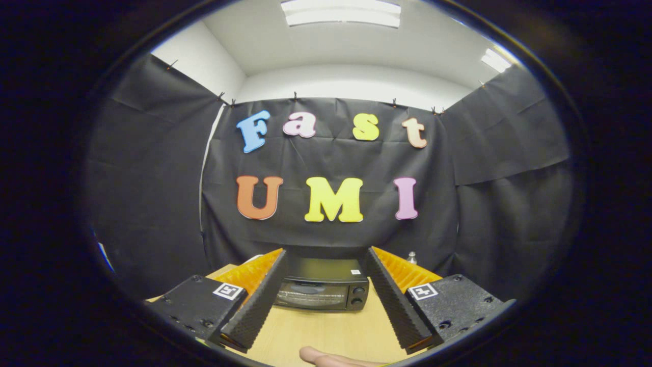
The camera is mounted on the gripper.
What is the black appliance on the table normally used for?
Toasting or baking food.
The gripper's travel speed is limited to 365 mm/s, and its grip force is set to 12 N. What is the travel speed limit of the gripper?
365 mm/s.
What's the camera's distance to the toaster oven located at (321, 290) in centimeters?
46.2 cm
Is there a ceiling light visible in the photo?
Yes, a ceiling light is visible at the top of the photo.
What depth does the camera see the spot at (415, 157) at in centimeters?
116.9 cm
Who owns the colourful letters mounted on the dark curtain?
The photo does not show who owns the letters, so I cannot tell.
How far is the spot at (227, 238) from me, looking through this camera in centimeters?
91.6 cm
